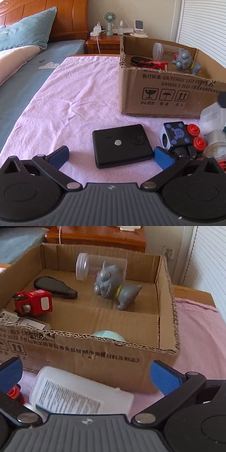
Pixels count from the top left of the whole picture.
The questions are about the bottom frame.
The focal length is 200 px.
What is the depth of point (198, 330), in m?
0.294
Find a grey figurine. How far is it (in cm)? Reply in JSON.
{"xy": [115, 285], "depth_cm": 29.4}
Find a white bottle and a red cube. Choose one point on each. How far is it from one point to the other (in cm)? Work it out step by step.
White bottle: at (77, 394), depth ≈ 14.9 cm
Red cube: at (33, 301), depth ≈ 26.2 cm
Offset across the image ≈ 10.3 cm
Depth offset = 26.2 - 14.9 = 11.3 cm
Total distance = sqrt(offset across the image^2 + depth offset^2) = sqrt(10.3^2 + 11.3^2) = 15.3 cm
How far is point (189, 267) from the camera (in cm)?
112.5
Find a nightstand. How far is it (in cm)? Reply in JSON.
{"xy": [99, 233], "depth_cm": 87.2}
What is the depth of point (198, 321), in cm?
31.0
